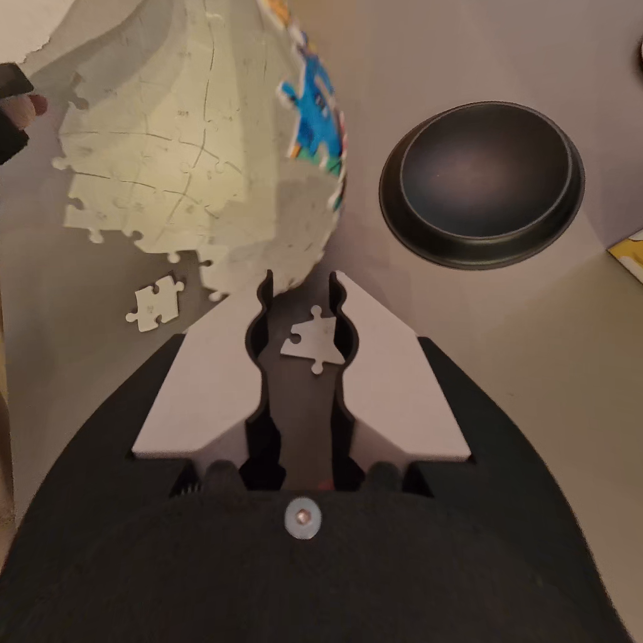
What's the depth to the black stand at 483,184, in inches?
roughly 5.8 inches
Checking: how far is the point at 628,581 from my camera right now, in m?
roughly 0.125 meters
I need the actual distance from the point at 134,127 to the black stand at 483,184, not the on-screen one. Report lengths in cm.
roughly 16.9 centimeters
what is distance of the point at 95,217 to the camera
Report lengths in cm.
roughly 14.4 centimeters
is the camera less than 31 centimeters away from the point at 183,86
yes
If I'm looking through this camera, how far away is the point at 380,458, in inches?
roughly 2.8 inches
